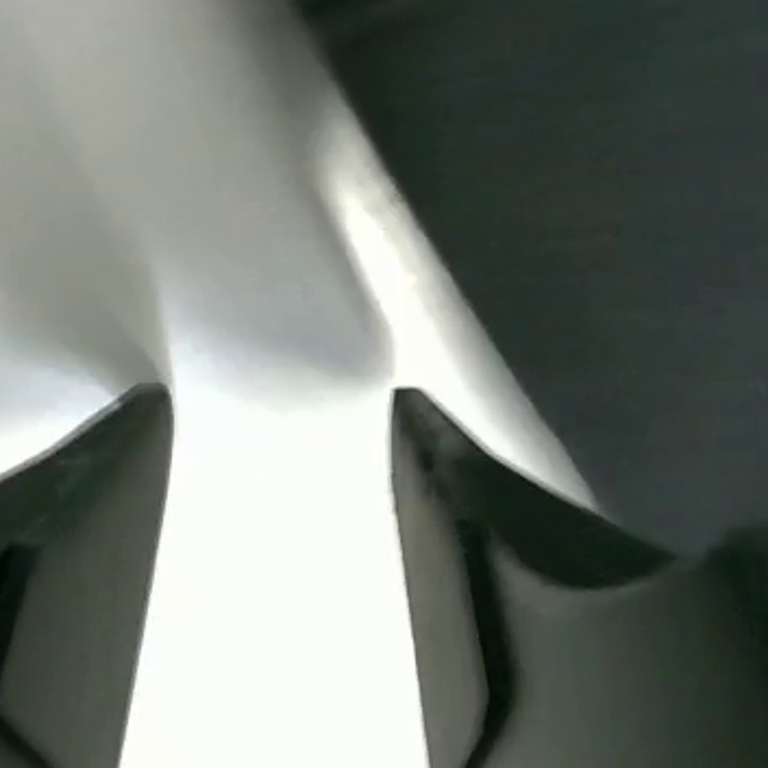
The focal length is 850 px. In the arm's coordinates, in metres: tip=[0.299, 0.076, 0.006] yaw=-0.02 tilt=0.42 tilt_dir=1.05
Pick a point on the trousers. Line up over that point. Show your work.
Trousers: at (697, 146)
Where the gripper would land: (265, 372)
Gap right in the image: about 0.075 m
Gap up in the image: about 0.041 m
Image right, in the arm's axes = (cos(yaw), sin(yaw)) = (cos(-0.02), sin(-0.02)) = (1.000, -0.020)
Image up, in the arm's axes = (-sin(yaw), cos(yaw)) = (0.020, 1.000)
Move = gap right * image right + gap up * image up = 0.075 * (1.000, -0.020) + 0.041 * (0.020, 1.000) = (0.076, 0.040) m
New position = tip + move = (0.299, 0.076) + (0.076, 0.040) = (0.375, 0.116) m
Length of the move = sqrt(0.076^2 + 0.040^2) = 0.086 m
Lined up already (within 0.02 m)? 0.086 >= 0.02, so no
